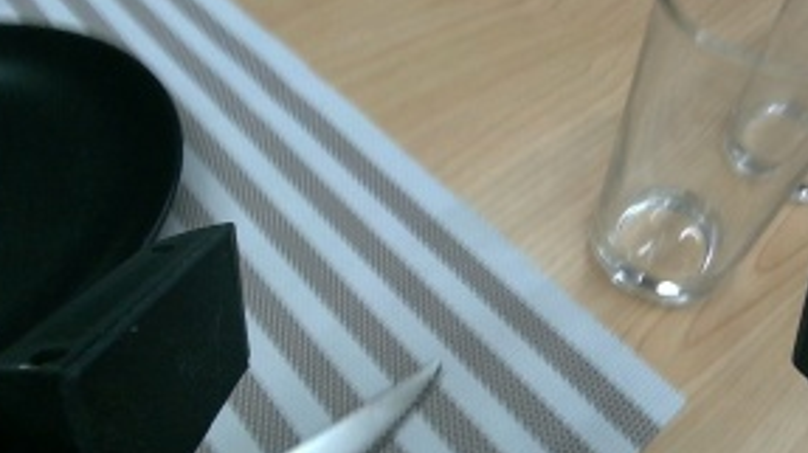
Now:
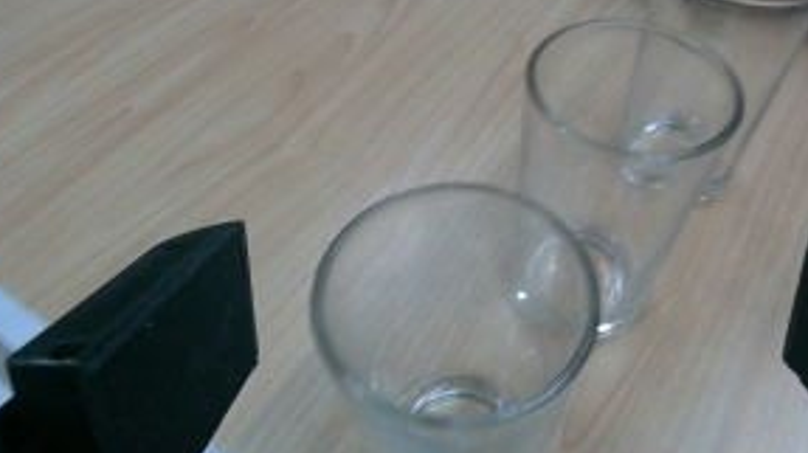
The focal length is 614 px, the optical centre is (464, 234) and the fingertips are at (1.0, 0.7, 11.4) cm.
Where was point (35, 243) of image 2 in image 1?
[318, 26]
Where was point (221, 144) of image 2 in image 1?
out of view
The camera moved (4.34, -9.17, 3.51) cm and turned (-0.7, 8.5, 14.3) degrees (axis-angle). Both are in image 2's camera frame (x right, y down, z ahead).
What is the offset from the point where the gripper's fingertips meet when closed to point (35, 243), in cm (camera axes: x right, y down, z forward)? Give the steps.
Match in image 1: (318, 26)
Lens distortion: small
With the camera's turn undone = (318, 26) rotated by (0.7, -8.5, -14.3) degrees = (166, 63)
Parallax in y = 63 - 243 = -180 px
Pixels from centre = 63 - 234 = -171 px
Depth = (focal length * move down - pixels from centre * move ahead) / parallax = (614 * (-9.17) - (-171) * 3.51) / (-180) = (-5630.38 - (-600.21)) / (-180) = -5030.17 / (-180) = 27.9 cm
Right of the camera ≈ -19.8 cm
Down from the camera ≈ 0.4 cm
Offset = (right, down, depth) - fingertips = (-19.8, 0.4, 27.9) - (1.0, 0.7, 11.4) = (-20.8, -0.3, 16.5) cm
Is that point where the fingertips would close? no
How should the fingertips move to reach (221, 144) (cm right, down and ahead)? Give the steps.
Match in image 1: out of view, so can't triangulate
Estimated depth ≈ 31.6 cm
Right of the camera = (x - centre x) * depth / focal length = (221 - 464) * 31.6 / 614 = -12.5 cm
Down from the camera = (y - centre y) * depth / focal length = (144 - 234) * 31.6 / 614 = -4.6 cm
Offset = (right, down, depth) - fingertips = (-12.5, -4.6, 31.6) - (1.0, 0.7, 11.4) = (-13.5, -5.3, 20.2) cm
Is that point where the fingertips would close? no
